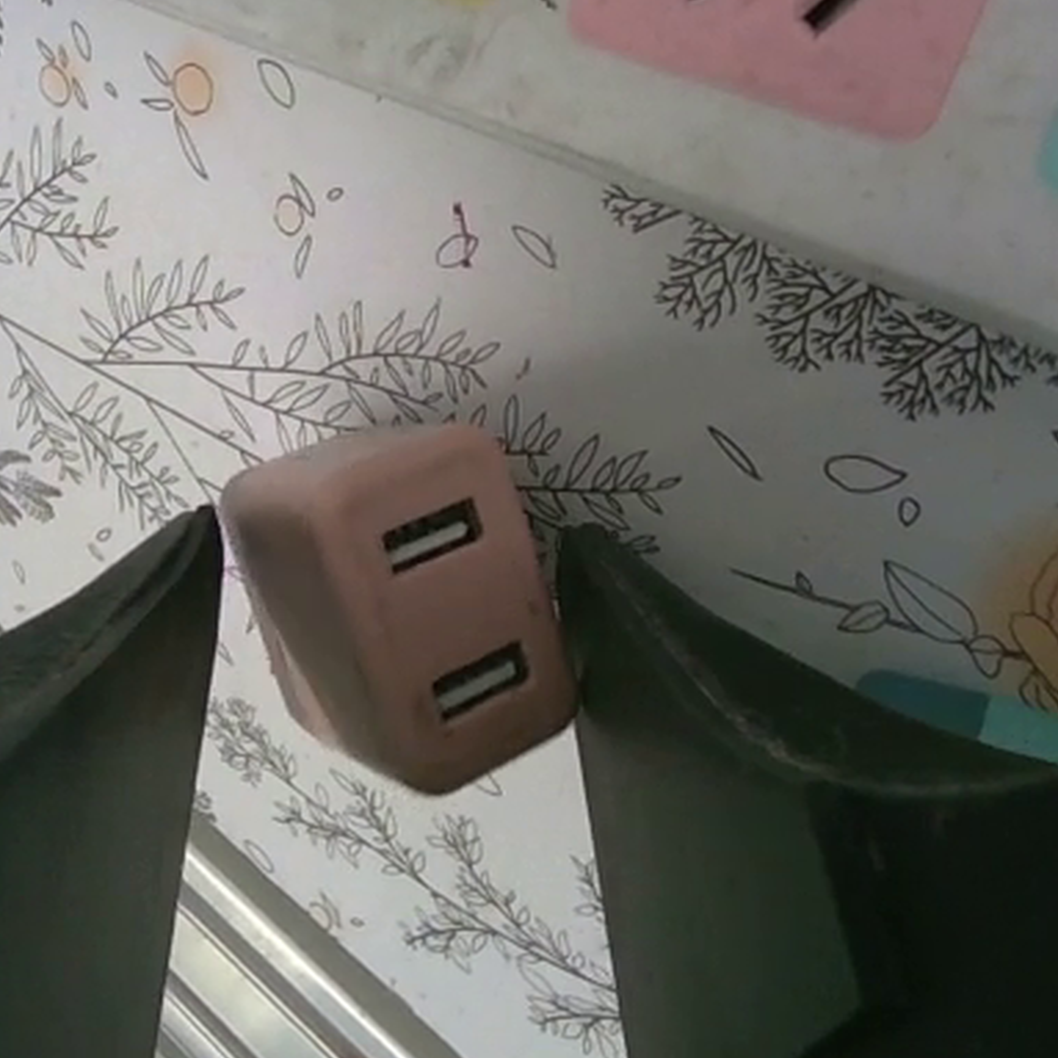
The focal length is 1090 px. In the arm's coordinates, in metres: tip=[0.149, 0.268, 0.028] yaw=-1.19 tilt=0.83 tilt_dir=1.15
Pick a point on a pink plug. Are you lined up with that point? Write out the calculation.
Pink plug: pixel (396, 589)
Where the gripper would land if it went straight down: (387, 544)
Offset right in the picture ~ 0.017 m
Offset up in the picture ~ 0.006 m (as if seen from straight overhead; perspective puts the point's pixel below the landing spot)
Picture right, in the arm's axes = (cos(yaw), sin(yaw)) = (cos(-1.19), sin(-1.19)) = (0.372, -0.928)
Picture up, in the arm's axes = (-sin(yaw), cos(yaw)) = (0.928, 0.372)
Move = offset right * picture right + offset up * picture up = 0.017 * (0.372, -0.928) + 0.006 * (0.928, 0.372) = (0.012, -0.014) m
Goal = tip + move = (0.149, 0.268) + (0.012, -0.014) = (0.161, 0.254) m
Length of the move = sqrt(0.012**2 + (-0.014)**2) = 0.018 m
Lined up (within 0.02 m)? 0.018 < 0.02, so yes
